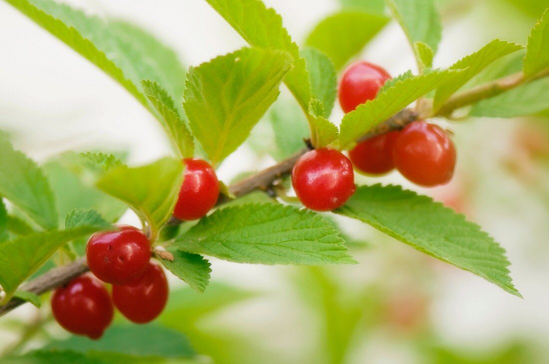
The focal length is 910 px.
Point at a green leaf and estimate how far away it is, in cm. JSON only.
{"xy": [431, 230], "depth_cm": 16.4}
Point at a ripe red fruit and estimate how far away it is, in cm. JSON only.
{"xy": [83, 306], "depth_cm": 16.9}
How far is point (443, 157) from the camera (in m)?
0.171
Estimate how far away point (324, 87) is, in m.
0.170
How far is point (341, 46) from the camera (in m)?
0.223
